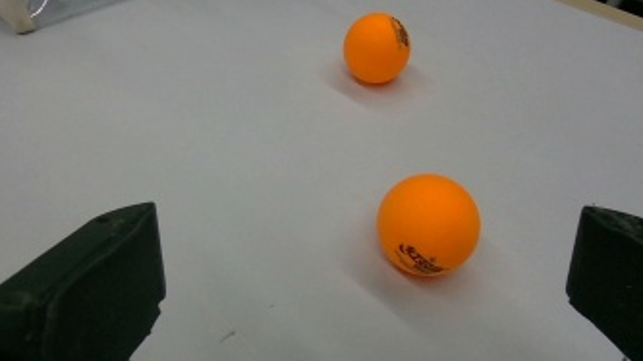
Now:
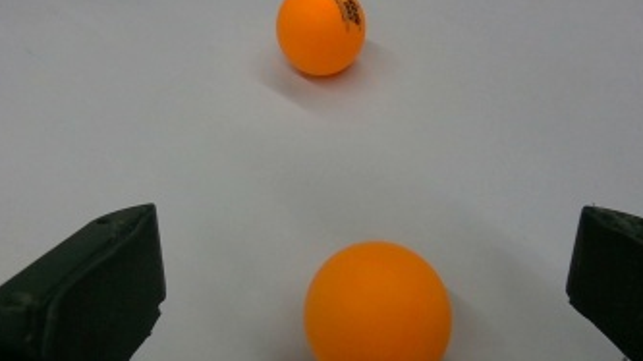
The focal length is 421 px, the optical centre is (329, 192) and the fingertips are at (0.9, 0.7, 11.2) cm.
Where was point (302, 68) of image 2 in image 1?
[359, 76]
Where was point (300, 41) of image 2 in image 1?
[361, 55]
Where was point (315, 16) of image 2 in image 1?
[376, 37]
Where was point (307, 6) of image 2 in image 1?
[370, 30]
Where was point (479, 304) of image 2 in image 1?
[494, 239]
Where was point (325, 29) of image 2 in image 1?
[382, 48]
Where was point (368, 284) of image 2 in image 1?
[427, 193]
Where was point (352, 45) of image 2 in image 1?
[401, 61]
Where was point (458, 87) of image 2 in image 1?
[477, 102]
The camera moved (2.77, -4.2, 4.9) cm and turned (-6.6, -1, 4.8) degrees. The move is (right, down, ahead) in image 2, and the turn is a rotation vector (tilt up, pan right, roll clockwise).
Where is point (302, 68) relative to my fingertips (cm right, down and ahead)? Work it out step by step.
Match in image 1: (359, 76)
Lens distortion: small
Without the rotation = (359, 76) rotated by (6.6, 1, -4.8) degrees = (355, 19)
Shift in x = 355 − 302 = 53 px
Pixels from centre = 355 − 329 = 26 px
Depth = (focal length × move right − pixels from centre × move ahead) / shift = (421 × 2.77 − 26 × 4.9) / 53 = (1166.17 − 127.4) / 53 = 1038.77 / 53 = 19.6 cm
Right of the camera = (x − centre x) × depth / focal length = (302 − 329) × 19.6 / 421 = -1.3 cm
Down from the camera = (y − centre y) × depth / focal length = (68 − 192) × 19.6 / 421 = -5.8 cm
Offset = (right, down, depth) − fingertips = (-1.3, -5.8, 19.6) − (0.9, 0.7, 11.2) = (-2.2, -6.5, 8.4) cm
If I closed now, would that point be between the fingertips? no
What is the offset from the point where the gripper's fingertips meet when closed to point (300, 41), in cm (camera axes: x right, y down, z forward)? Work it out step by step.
Match in image 1: (361, 55)
Lens distortion: small
Without the rotation = (361, 55) rotated by (6.6, 1, -4.8) degrees = (356, -4)
Shift in x = 356 − 300 = 56 px
Pixels from centre = 356 − 329 = 27 px
Depth = (focal length × move right − pixels from centre × move ahead) / shift = (421 × 2.77 − 27 × 4.9) / 56 = (1166.17 − 132.3) / 56 = 1033.87 / 56 = 18.5 cm
Right of the camera = (x − centre x) × depth / focal length = (300 − 329) × 18.5 / 421 = -1.3 cm
Down from the camera = (y − centre y) × depth / focal length = (41 − 192) × 18.5 / 421 = -6.6 cm
Offset = (right, down, depth) − fingertips = (-1.3, -6.6, 18.5) − (0.9, 0.7, 11.2) = (-2.2, -7.3, 7.3) cm
If I closed now, would that point be between the fingertips? no
